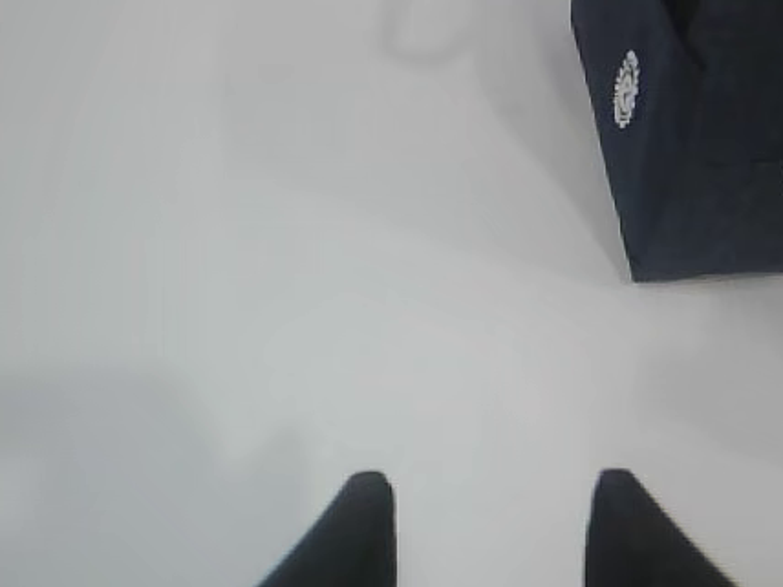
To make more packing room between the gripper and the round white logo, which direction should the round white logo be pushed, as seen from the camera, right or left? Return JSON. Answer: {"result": "right"}
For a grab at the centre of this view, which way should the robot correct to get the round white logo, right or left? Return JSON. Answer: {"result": "right"}
